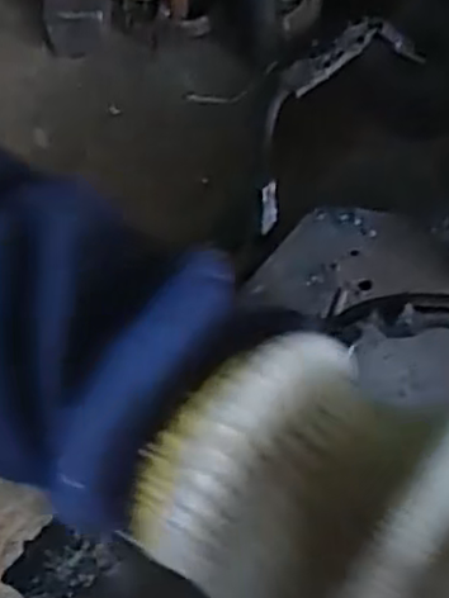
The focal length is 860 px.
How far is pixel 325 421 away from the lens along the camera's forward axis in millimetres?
182

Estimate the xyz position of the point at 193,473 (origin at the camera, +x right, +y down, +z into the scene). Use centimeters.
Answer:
(-0.7, 3.7, 17.9)

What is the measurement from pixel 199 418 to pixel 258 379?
0.052ft

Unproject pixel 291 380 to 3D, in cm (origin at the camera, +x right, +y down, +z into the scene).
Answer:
(1.5, 1.8, 18.9)

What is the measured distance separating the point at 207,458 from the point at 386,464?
3.7 centimetres

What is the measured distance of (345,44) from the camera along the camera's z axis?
0.543 metres

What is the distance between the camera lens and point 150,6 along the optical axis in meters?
1.669

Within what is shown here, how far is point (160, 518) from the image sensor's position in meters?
0.184

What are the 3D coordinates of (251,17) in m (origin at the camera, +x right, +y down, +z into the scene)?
(0.051, -0.483, 1.593)

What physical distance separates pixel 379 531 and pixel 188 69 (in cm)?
160.4

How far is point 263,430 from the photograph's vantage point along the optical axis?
0.596 ft

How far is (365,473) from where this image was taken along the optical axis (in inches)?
6.77

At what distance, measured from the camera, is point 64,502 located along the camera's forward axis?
0.200 m

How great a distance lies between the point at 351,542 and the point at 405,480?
1.7cm

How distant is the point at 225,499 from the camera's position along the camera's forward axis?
17.7 cm

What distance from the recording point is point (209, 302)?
0.200m
